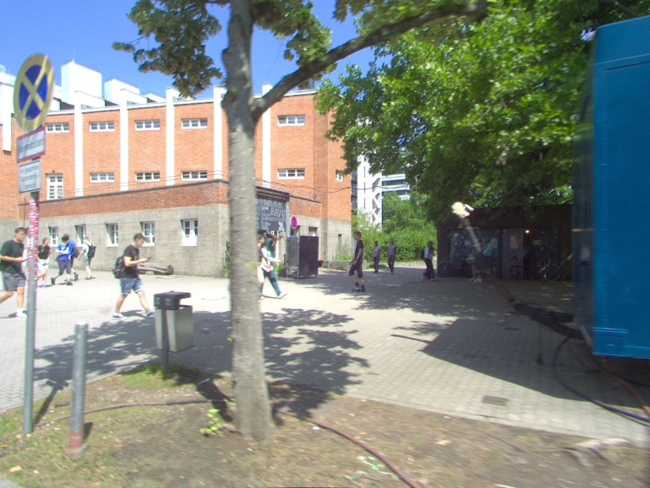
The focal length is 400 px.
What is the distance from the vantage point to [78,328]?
7365mm

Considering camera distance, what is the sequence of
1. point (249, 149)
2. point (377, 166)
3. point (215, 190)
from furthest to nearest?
point (215, 190)
point (377, 166)
point (249, 149)

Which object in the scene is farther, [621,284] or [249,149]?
[621,284]

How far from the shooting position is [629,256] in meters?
3.24

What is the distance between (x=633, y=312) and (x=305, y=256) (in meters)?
14.9

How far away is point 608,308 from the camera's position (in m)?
3.30

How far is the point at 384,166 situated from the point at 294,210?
11.5m

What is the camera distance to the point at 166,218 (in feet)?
62.5

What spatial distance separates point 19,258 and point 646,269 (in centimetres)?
1022

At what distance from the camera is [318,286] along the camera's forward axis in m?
15.0

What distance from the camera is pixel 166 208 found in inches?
751

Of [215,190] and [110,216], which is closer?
[215,190]

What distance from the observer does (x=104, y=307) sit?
32.2 ft

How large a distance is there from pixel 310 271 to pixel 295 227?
2.79 metres

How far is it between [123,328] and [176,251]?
38.8 ft

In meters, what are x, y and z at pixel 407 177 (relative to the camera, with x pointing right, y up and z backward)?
(2.39, 1.86, -11.78)

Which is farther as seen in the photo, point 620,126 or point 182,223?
point 182,223

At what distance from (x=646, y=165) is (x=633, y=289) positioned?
0.92 meters

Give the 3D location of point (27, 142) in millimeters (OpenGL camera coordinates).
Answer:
(-2529, 831, -3281)

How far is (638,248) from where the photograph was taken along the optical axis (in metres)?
3.22

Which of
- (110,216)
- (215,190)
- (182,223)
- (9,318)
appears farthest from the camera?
(110,216)

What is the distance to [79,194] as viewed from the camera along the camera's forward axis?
26463 mm

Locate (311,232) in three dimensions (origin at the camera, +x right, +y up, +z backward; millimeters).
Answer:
(-846, 676, -24937)
